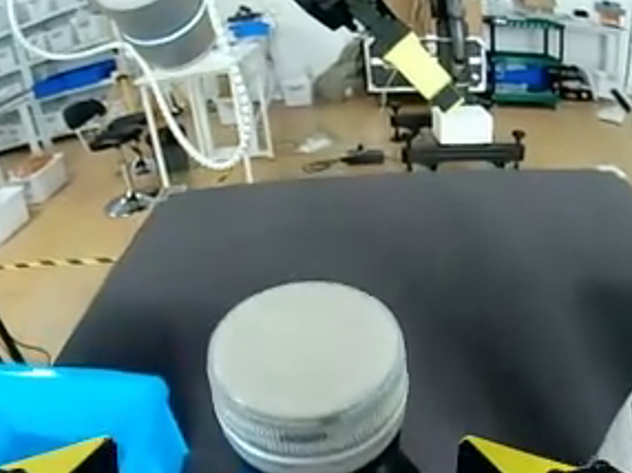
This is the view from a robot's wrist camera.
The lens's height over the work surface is 10.1 inches.
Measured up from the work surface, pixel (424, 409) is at 0.0 inches.
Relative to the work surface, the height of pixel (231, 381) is 7.7 inches.
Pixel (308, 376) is 7.7 inches above the work surface.
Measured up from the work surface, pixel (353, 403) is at 7.7 inches.
